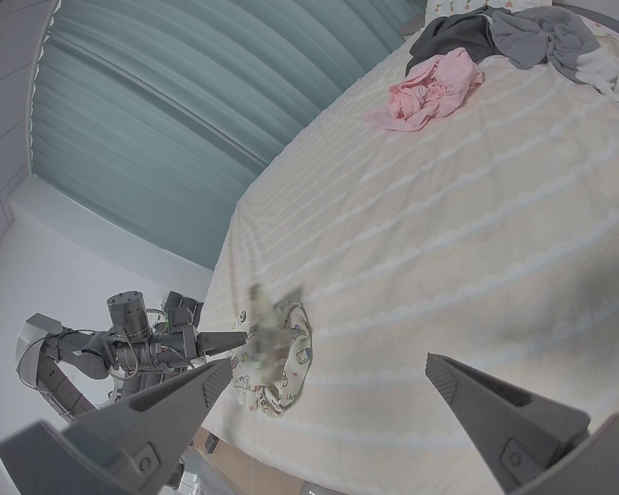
Tell me if the point at x=224, y=132 is nearer to the camera than 92 cm.
A. Yes
B. No

B.

How far back from the lens is the point at x=349, y=258?
A. 17.4 cm
B. 37.1 cm

B.

need distance the point at x=224, y=132 to the point at x=176, y=145
A. 83.6 cm
B. 59.2 cm
C. 41.9 cm

C.

Please tell me the depth of the point at x=354, y=370 as seen from the camera.
A. 25.7 cm
B. 12.4 cm

A.

Tell me how far into the scene the point at x=415, y=150 sits, measured from the camera.
A. 96.7 cm
B. 59.1 cm
C. 36.2 cm
D. 22.1 cm

C.

Which is the closer of the two, the point at x=414, y=373 or the point at x=176, y=145?
A. the point at x=414, y=373
B. the point at x=176, y=145

A.

What's the depth of the point at x=159, y=270 in this frame?
A. 208.8 cm
B. 417.2 cm
C. 833.5 cm
D. 104.5 cm

A.

Could you work out the distance between the point at x=349, y=258 and the point at x=354, y=370?
A. 9.5 cm
B. 19.0 cm

B.

